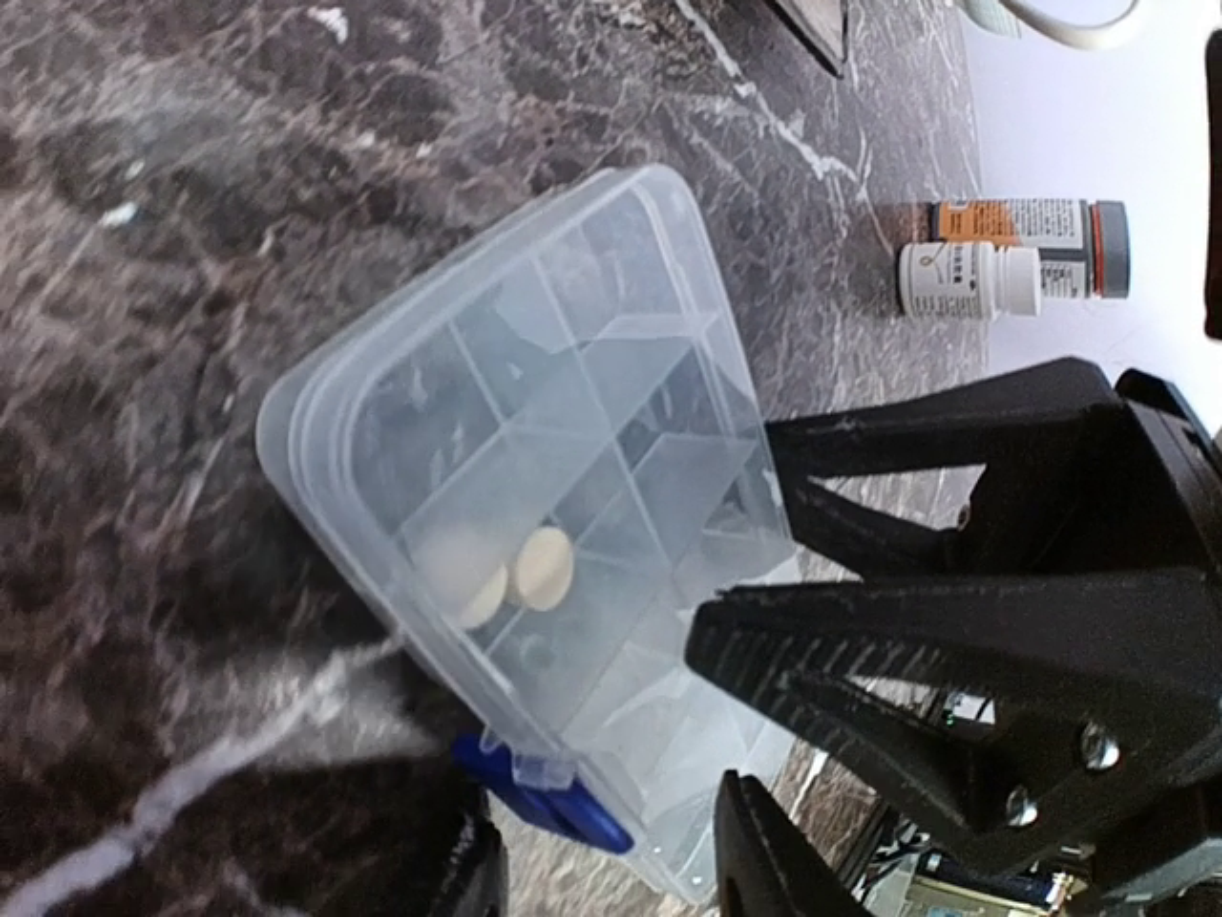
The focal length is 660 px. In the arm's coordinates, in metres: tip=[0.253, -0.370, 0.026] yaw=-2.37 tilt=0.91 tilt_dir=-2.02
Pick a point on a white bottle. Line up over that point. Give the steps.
White bottle: at (986, 281)
Going straight down, the gripper lands at: (610, 808)
Offset right in the image ≈ 0.214 m
Offset up in the image ≈ 0.102 m
Image right, in the arm's axes = (cos(yaw), sin(yaw)) = (cos(-2.37), sin(-2.37)) = (-0.717, -0.697)
Image up, in the arm's axes = (-sin(yaw), cos(yaw)) = (0.697, -0.717)
Move = offset right × image right + offset up × image up = 0.214 × (-0.717, -0.697) + 0.102 × (0.697, -0.717) = (-0.082, -0.222) m
Target = tip + move = (0.253, -0.370) + (-0.082, -0.222) = (0.171, -0.592) m
Distance to move = √((-0.082)² + (-0.222)²) = 0.237 m
Lined up before the move (within 0.02 m)? 0.237 ≥ 0.02, so no
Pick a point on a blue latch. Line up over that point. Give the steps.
Blue latch: at (569, 812)
Going straight down, the gripper lands at: (610, 808)
Offset right in the image ≈ -0.013 m
Offset up in the image ≈ 0.010 m
Image right, in the arm's axes = (cos(yaw), sin(yaw)) = (cos(-2.37), sin(-2.37)) = (-0.717, -0.697)
Image up, in the arm's axes = (-sin(yaw), cos(yaw)) = (0.697, -0.717)
Move = offset right × image right + offset up × image up = -0.013 × (-0.717, -0.697) + 0.010 × (0.697, -0.717) = (0.016, 0.002) m
Target = tip + move = (0.253, -0.370) + (0.016, 0.002) = (0.269, -0.368) m
Distance to move = √(0.016² + 0.002²) = 0.016 m
Lined up before the move (within 0.02 m)? 0.016 < 0.02, so yes
